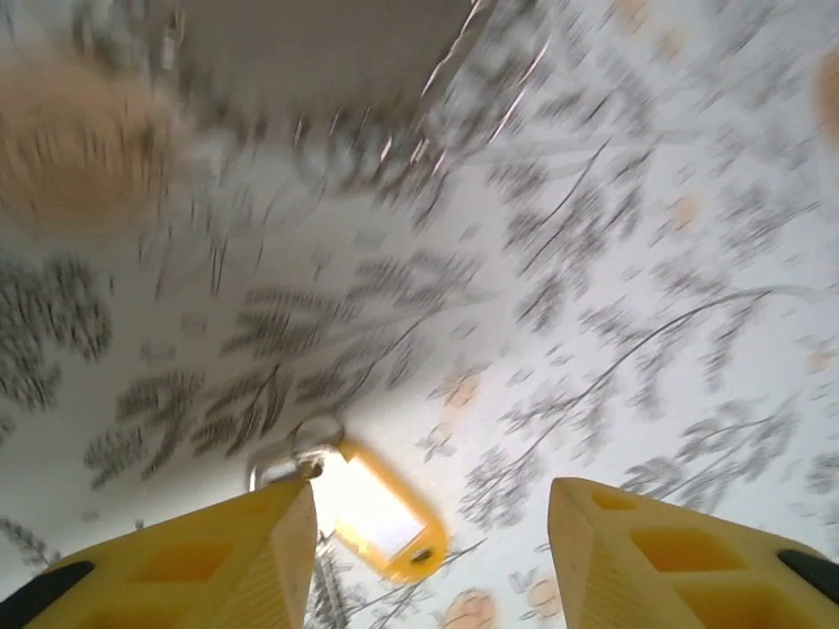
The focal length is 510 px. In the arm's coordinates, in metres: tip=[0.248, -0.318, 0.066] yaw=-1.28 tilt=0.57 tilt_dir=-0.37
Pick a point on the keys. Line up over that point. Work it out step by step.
Keys: pixel (379, 513)
Where the gripper would land: (368, 441)
Error right in the image ≈ 0.003 m
Error up in the image ≈ -0.021 m
Image right, in the arm's axes = (cos(yaw), sin(yaw)) = (cos(-1.28), sin(-1.28)) = (0.287, -0.958)
Image up, in the arm's axes = (-sin(yaw), cos(yaw)) = (0.958, 0.287)
Move = error right × image right + error up × image up = 0.003 × (0.287, -0.958) + (-0.021) × (0.958, 0.287) = (-0.019, -0.009) m
New position = tip + move = (0.248, -0.318) + (-0.019, -0.009) = (0.229, -0.327) m
Length of the move = √((-0.019)² + (-0.009)²) = 0.021 m
Lined up already (within 0.02 m)? 0.021 ≥ 0.02, so no
